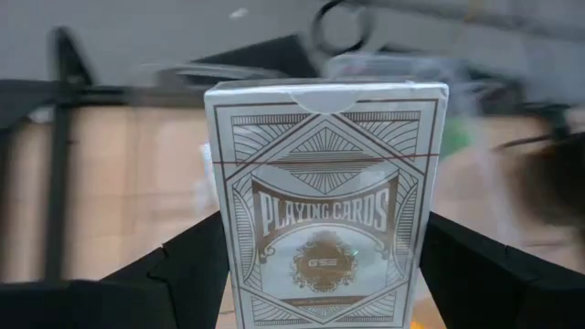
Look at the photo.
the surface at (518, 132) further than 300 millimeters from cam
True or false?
true
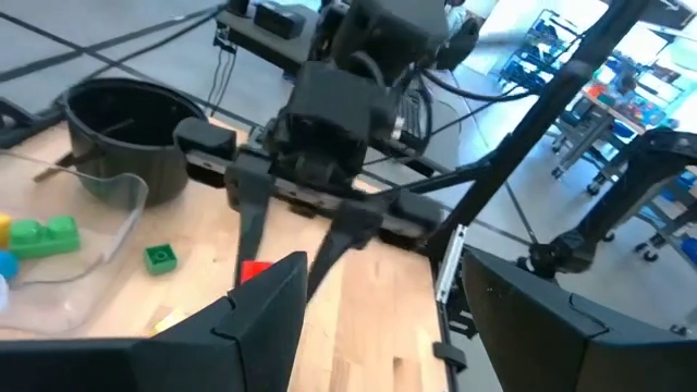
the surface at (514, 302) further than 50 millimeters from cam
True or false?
true
